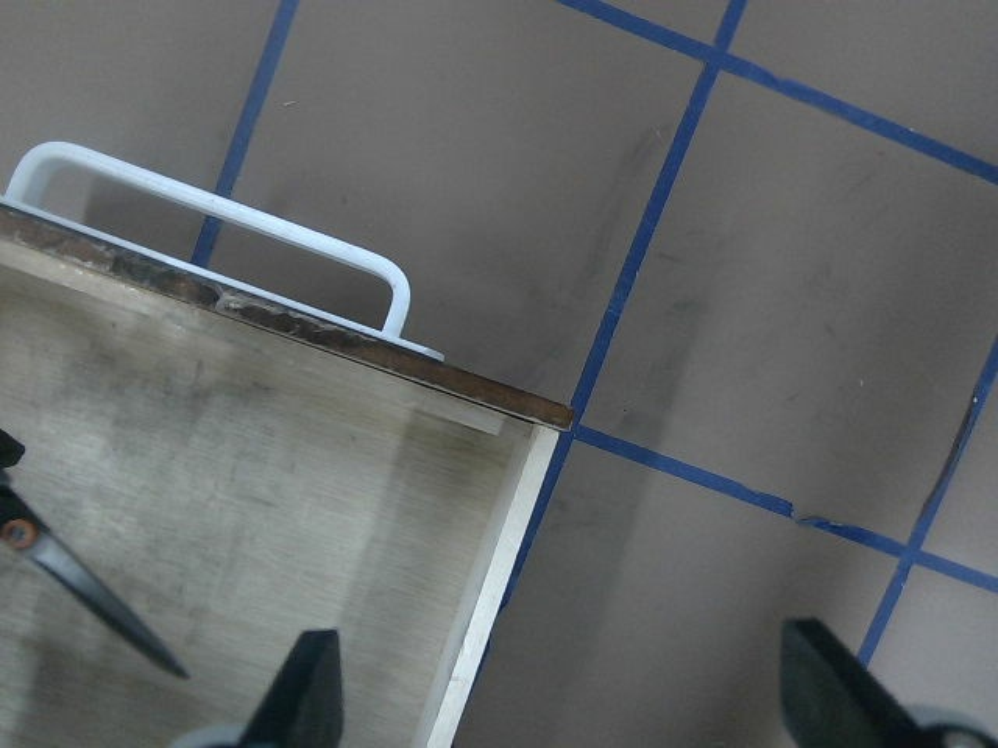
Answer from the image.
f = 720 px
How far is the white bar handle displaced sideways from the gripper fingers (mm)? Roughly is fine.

left by 200mm

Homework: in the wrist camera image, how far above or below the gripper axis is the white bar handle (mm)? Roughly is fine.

up by 124mm

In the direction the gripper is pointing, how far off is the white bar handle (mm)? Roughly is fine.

138mm

